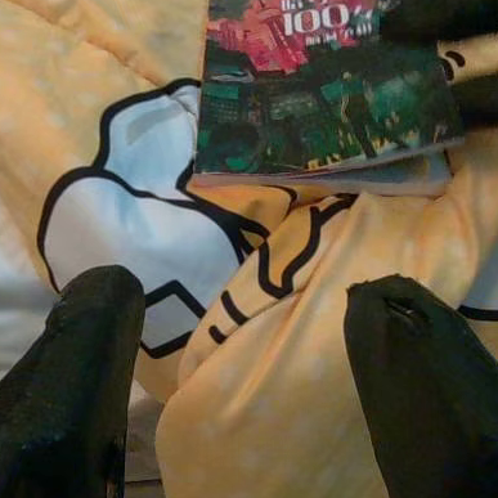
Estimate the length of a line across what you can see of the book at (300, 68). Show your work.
True span ≈ 13.6 cm
Edge pixels: (205, 64), (444, 75)
Apparent span = √((444 - 205)² + (75 - 64)²) = 239 px
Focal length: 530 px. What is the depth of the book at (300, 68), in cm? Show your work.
Depth = focal length × true span / apparent span = 530 × 13.6 / 239 = 30.2 cm
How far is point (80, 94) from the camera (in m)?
0.271
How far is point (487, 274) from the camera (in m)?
0.271
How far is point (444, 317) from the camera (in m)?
0.080
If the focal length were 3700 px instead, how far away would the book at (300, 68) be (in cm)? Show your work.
Depth = focal length × true span / apparent span = 3700 × 13.6 / 239 = 210.5 cm
